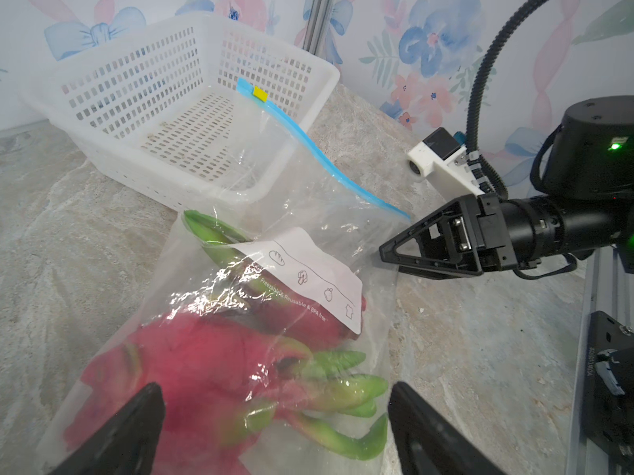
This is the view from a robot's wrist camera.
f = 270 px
Determine the left-right offset of the white paper label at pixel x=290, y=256 from the fingertips. In inches, please. Format: JSON Count right as positive.

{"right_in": 0.3}

What is the fingertip distance to the bag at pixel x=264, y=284? In inches, please. Format: JSON

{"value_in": 3.6}

Project the fingertip-to-white paper label vector onto the approach axis: how long is it? In inches, please. Format: JSON

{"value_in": 4.3}

